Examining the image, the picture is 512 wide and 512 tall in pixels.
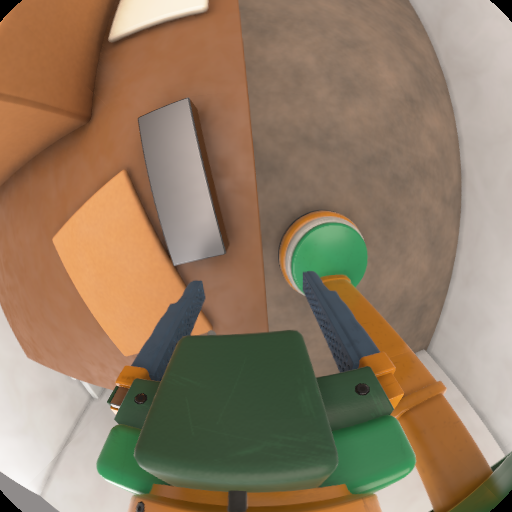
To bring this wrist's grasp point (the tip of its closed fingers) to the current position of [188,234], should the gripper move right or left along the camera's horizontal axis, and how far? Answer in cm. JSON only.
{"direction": "left", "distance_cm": 5.3}

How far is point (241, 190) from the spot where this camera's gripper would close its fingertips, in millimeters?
86

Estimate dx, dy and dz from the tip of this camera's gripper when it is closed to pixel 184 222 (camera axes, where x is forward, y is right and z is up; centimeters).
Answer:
(-0.4, -5.6, 5.1)

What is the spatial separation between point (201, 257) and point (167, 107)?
0.134 m

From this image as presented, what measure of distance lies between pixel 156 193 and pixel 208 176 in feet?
0.151

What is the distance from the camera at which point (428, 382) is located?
0.896ft

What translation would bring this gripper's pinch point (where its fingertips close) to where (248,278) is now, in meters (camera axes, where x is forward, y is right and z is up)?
(0.044, -0.005, 0.001)

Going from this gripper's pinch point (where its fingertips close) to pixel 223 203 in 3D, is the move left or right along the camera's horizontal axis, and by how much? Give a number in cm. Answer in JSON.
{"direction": "left", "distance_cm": 2.8}

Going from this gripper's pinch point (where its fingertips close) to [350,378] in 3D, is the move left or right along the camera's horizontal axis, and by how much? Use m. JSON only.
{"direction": "right", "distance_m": 0.031}

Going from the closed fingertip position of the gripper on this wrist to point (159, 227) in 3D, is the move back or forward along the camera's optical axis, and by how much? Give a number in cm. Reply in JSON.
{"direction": "forward", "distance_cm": 2.6}

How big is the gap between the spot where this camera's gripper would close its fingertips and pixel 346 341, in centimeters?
9.6

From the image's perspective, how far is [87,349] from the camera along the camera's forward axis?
250 millimetres

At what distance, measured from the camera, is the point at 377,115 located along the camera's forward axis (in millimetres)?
797

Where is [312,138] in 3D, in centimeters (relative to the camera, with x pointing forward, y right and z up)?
(85.2, 26.5, 55.2)

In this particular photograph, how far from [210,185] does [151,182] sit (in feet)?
0.167

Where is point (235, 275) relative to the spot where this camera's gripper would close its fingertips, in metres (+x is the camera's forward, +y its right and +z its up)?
(0.043, -0.018, 0.004)

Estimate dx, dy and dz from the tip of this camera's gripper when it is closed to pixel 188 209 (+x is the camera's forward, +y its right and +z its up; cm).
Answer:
(-0.7, -5.2, 6.1)

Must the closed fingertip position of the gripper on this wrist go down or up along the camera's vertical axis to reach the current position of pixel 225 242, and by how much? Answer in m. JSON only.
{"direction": "up", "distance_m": 0.036}

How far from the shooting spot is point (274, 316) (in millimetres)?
1130

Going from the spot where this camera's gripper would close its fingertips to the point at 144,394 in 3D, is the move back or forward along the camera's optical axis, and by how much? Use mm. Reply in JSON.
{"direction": "back", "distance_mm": 117}
